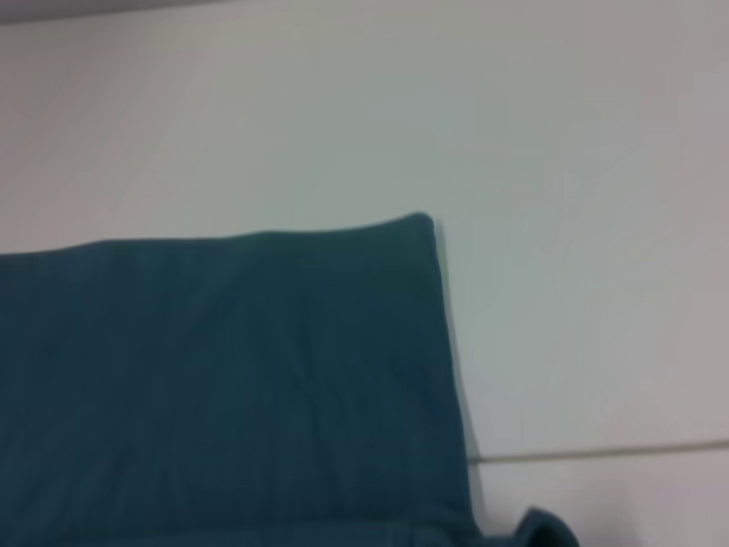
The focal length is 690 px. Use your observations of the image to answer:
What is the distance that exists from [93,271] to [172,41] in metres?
0.355

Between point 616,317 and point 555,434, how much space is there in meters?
0.086

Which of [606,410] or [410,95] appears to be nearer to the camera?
[606,410]

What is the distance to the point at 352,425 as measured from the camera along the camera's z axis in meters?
0.335

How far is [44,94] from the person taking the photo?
64.2cm

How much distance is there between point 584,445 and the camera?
0.317 metres

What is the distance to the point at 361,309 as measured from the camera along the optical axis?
1.284ft

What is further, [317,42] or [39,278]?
[317,42]

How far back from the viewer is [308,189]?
489 mm

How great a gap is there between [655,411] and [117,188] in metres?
0.392

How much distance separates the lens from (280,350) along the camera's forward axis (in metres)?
0.375

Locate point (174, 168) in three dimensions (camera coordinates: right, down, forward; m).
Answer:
(-0.150, -0.082, 0.526)

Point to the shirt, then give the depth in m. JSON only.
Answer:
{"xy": [229, 377], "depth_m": 0.364}

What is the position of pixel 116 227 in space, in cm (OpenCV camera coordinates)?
(-17.5, -3.3, 47.5)

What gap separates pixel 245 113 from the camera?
0.582 meters

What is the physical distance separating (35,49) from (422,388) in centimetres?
60.3

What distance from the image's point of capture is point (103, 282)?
0.432m

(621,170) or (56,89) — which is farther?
(56,89)
